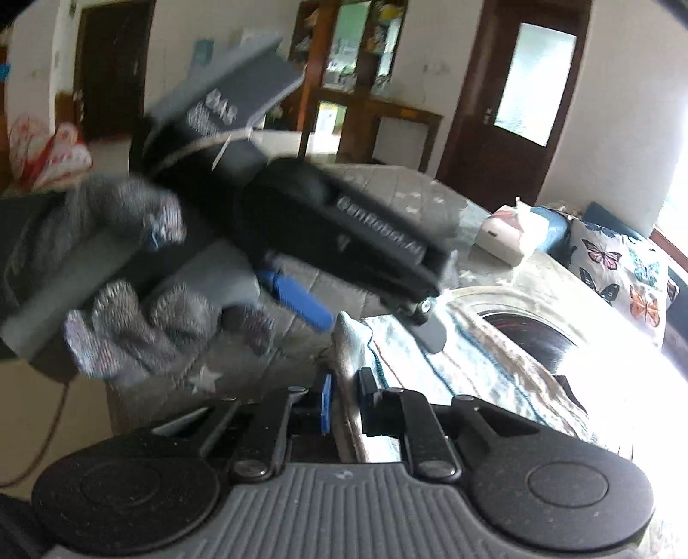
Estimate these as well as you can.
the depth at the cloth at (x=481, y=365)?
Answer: 246 millimeters
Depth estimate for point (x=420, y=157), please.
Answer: 2414 millimeters
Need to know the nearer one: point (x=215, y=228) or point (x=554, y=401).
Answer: point (x=215, y=228)
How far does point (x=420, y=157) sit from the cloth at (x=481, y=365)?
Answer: 2541 millimeters
